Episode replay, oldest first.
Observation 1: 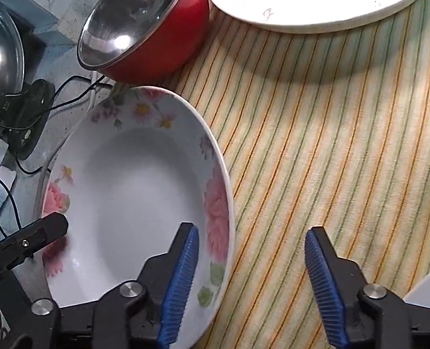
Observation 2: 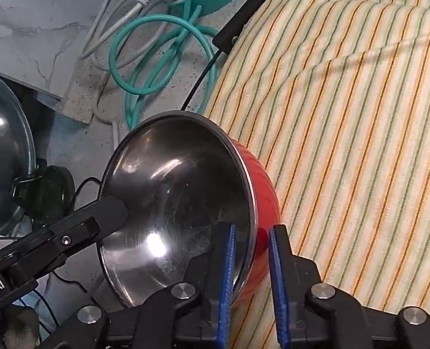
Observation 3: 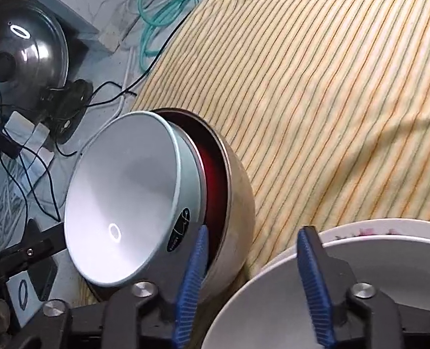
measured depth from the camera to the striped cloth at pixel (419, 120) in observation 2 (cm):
13
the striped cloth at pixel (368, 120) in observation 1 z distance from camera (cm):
14
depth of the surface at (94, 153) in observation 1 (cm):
22
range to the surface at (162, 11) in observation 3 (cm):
47
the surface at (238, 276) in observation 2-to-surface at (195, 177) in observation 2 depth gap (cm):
6
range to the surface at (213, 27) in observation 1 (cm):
22
